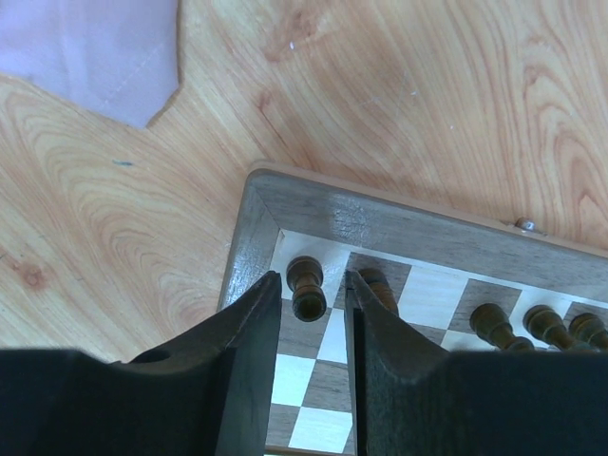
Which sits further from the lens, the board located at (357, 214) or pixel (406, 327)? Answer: board located at (357, 214)
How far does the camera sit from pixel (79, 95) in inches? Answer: 6.5
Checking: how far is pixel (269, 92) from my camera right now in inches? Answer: 7.2
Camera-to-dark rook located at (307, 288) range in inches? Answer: 6.4
